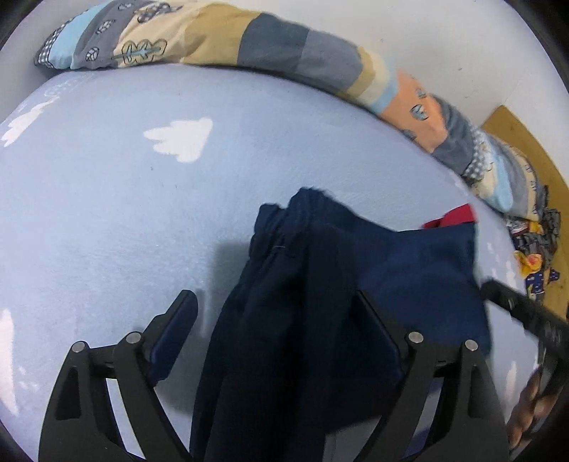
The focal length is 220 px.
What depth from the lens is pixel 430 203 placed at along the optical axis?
0.865 ft

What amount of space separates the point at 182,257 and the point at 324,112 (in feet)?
0.992

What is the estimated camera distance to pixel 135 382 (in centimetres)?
4.4

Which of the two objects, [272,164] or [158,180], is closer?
[158,180]

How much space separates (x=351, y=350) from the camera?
8.9 centimetres

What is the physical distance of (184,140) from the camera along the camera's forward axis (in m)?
0.188

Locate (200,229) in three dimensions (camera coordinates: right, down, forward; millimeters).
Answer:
(-50, -2, 145)

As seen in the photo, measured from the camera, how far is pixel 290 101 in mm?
291

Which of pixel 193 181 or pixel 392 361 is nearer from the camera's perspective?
pixel 392 361

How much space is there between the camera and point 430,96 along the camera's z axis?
0.337 meters

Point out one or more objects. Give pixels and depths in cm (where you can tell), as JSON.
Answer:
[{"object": "folded navy garment", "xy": [355, 284]}, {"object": "wooden board", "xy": [522, 142]}, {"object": "pale blue bed sheet", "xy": [107, 213], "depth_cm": 12.9}, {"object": "long patchwork bolster", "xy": [284, 61], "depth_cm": 29.2}]

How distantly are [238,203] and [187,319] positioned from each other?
9.7 centimetres

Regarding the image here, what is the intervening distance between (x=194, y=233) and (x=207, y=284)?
0.037 m

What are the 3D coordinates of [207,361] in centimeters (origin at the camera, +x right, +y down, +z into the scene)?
(-3.4, 6.8, 9.7)

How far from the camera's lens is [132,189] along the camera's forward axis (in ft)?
0.477

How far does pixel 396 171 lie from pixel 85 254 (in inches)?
14.43

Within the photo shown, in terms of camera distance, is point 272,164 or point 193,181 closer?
point 193,181

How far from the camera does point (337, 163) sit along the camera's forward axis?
23.2cm
